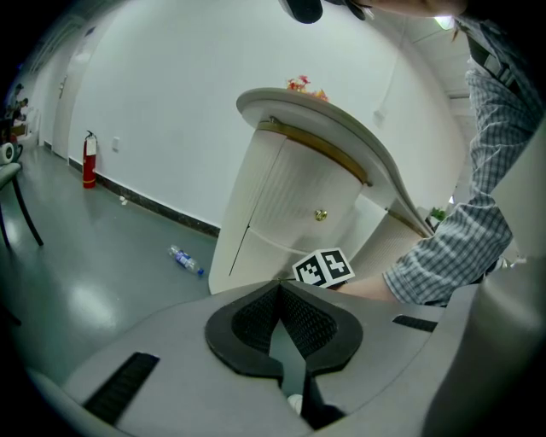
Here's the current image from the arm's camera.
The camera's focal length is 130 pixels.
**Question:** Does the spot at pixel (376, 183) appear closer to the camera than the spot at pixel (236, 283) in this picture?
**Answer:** Yes

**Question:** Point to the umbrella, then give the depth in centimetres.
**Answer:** No umbrella in view, so I can't say.

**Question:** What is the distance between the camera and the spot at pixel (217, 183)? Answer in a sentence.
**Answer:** The spot at pixel (217, 183) is at a depth of 73.0 centimeters.

